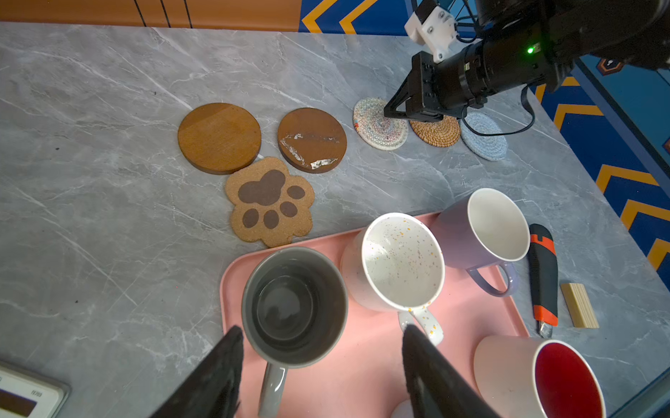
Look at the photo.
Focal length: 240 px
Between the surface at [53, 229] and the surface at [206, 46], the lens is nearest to the surface at [53, 229].
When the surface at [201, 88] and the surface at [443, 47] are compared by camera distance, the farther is the surface at [201, 88].
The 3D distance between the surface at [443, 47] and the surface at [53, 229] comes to 50.0 cm.
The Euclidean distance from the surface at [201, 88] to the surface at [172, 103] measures 4.8 cm.
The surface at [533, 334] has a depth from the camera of 36.4 cm.
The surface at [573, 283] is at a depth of 41.9 cm.
